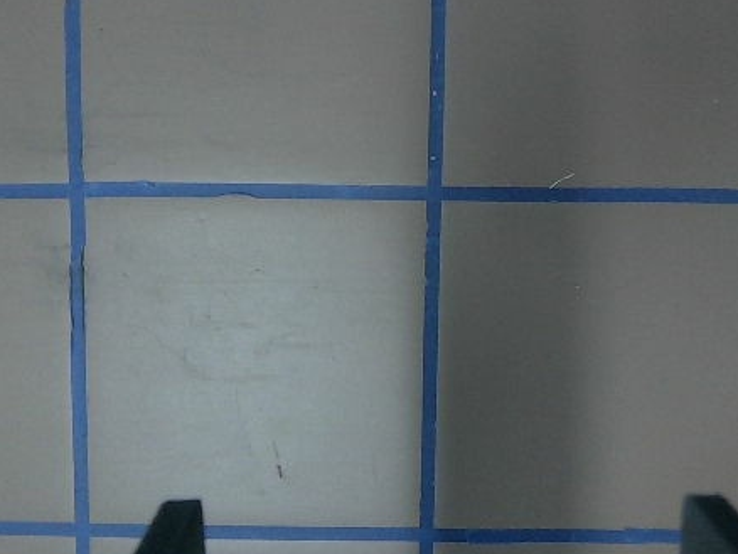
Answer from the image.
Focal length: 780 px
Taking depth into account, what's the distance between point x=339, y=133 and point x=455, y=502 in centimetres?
Somewhere around 26.8 cm.
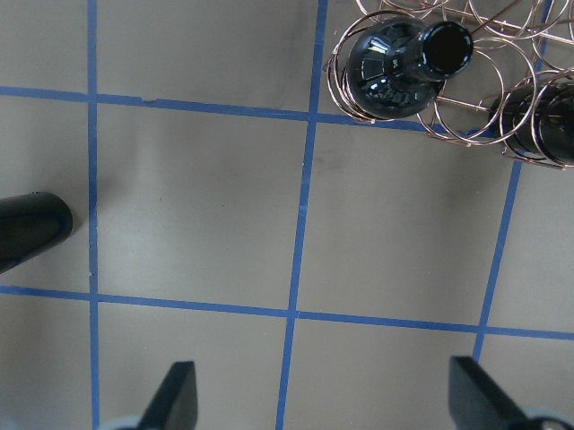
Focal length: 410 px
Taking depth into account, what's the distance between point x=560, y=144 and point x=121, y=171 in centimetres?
Somewhere around 43.5 cm.
